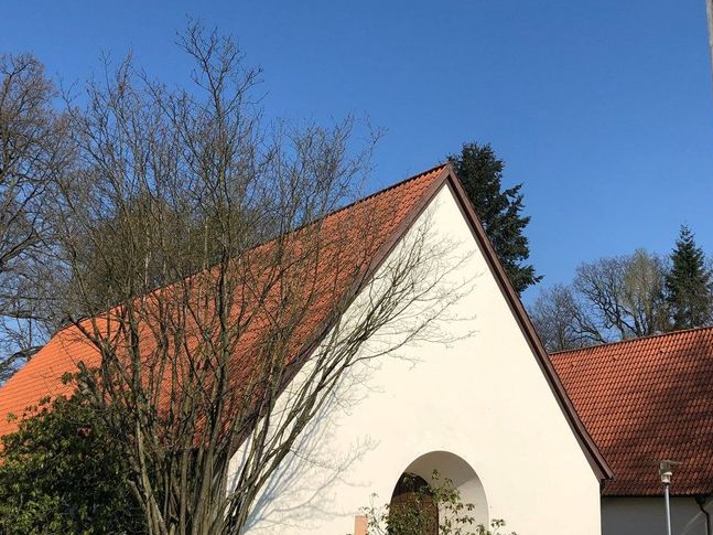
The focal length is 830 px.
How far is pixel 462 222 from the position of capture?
17.9 metres

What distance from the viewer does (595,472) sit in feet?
61.9

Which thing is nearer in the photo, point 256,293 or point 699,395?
point 256,293

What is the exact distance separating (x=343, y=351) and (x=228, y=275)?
2360 millimetres

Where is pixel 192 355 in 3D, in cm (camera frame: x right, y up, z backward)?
(-250, -136, -1306)

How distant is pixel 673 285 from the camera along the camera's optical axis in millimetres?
45882

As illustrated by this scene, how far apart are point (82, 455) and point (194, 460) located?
2.20 m

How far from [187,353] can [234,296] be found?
50.6 inches

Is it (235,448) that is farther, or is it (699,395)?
(699,395)

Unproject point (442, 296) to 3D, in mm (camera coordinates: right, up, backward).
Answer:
(1767, -590, -17055)

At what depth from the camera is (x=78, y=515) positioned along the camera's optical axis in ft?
43.7

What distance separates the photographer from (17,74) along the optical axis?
80.1ft

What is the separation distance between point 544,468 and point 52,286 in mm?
10497

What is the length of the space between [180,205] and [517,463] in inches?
351

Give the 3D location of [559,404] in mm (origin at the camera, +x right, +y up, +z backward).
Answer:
(4577, -3092, -18463)

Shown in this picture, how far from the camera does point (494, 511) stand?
652 inches

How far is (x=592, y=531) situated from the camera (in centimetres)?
1825

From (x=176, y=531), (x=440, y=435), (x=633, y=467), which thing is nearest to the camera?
(x=176, y=531)

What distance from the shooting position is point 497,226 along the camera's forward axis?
40.8m

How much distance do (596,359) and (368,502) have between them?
18.1 meters

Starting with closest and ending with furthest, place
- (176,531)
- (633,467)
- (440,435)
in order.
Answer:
(176,531)
(440,435)
(633,467)

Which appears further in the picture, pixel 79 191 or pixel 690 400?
pixel 690 400

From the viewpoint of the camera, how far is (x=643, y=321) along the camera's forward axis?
46.3m
